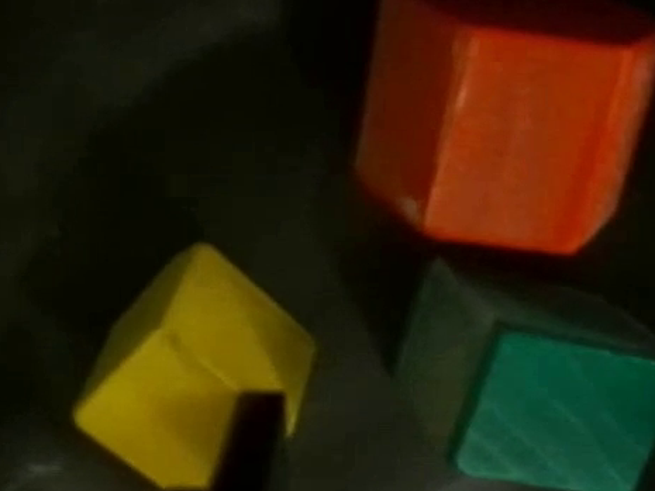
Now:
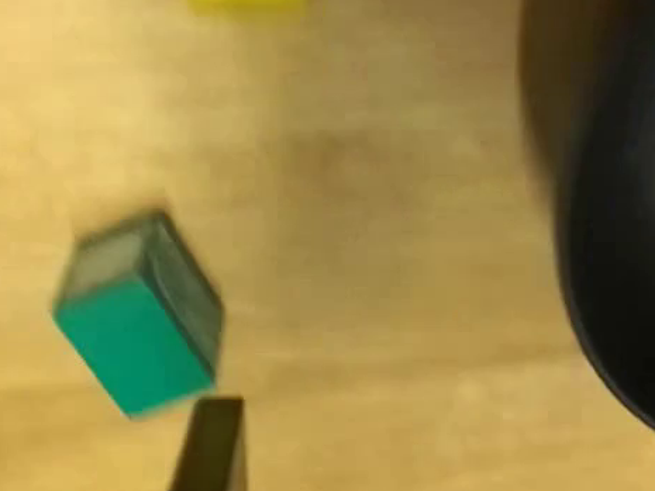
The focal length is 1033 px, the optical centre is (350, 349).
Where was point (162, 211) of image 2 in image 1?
out of view
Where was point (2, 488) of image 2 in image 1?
out of view
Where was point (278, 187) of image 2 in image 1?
out of view
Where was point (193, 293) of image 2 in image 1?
out of view
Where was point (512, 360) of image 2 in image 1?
out of view
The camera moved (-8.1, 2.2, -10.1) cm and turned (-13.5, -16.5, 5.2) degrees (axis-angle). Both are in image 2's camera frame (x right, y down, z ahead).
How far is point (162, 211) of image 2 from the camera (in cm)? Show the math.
Match in image 1: out of view, so can't triangulate
Depth ≈ 28.2 cm
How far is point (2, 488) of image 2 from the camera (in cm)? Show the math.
Match in image 1: out of view, so can't triangulate
Depth ≈ 34.2 cm
